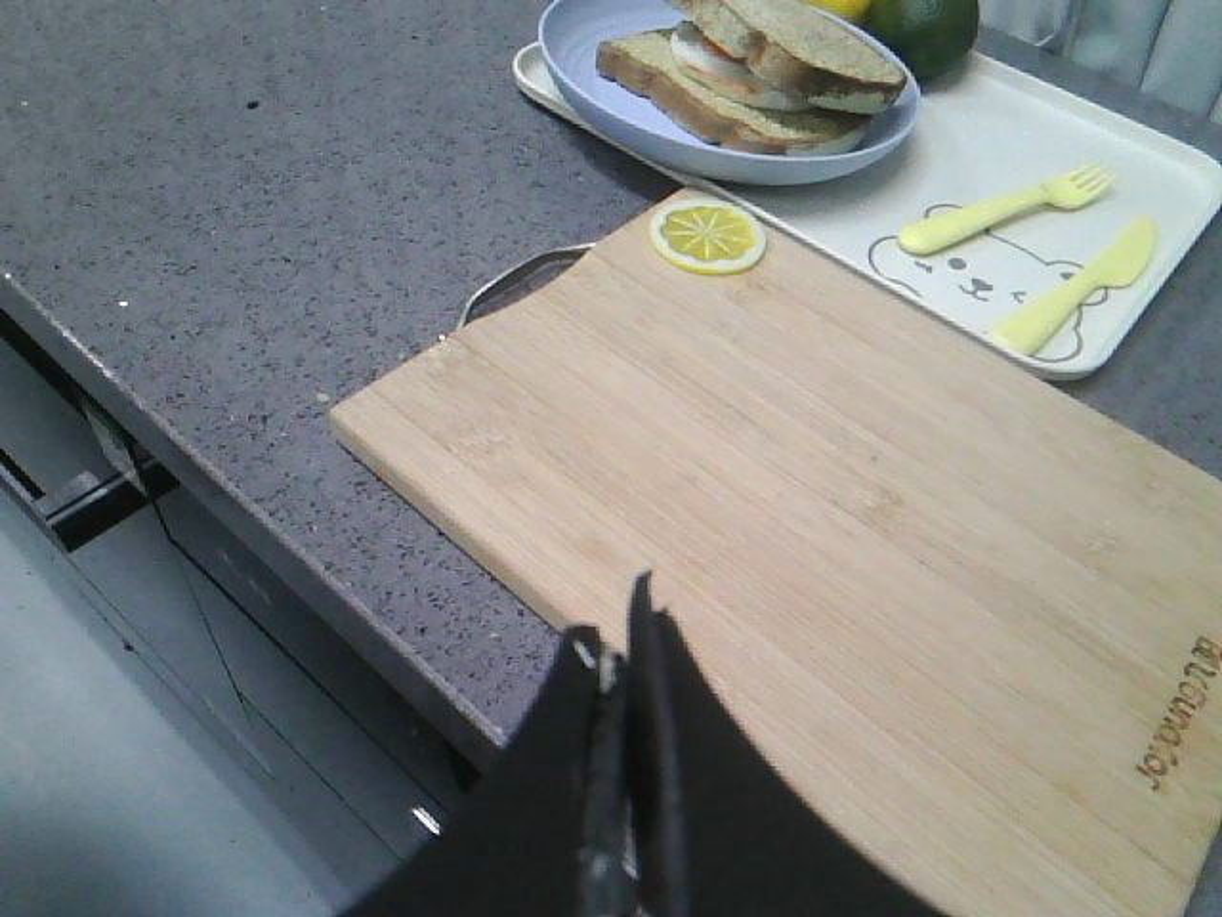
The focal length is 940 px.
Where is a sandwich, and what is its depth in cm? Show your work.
Pixel: (757, 75)
Edges: (604, 77), (905, 77)
Span in the image = 905 - 604 = 301 px
Real span ~ 17.0 cm
Distance from the camera = focal length * real span / span in the image = 940 * 17.0 / 301 = 53.1 cm
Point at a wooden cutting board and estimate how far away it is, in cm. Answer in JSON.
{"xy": [944, 583], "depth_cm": 34.6}
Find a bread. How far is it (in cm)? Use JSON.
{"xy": [638, 62], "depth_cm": 54.2}
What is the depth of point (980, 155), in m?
0.573
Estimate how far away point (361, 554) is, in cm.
35.0
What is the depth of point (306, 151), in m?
0.513
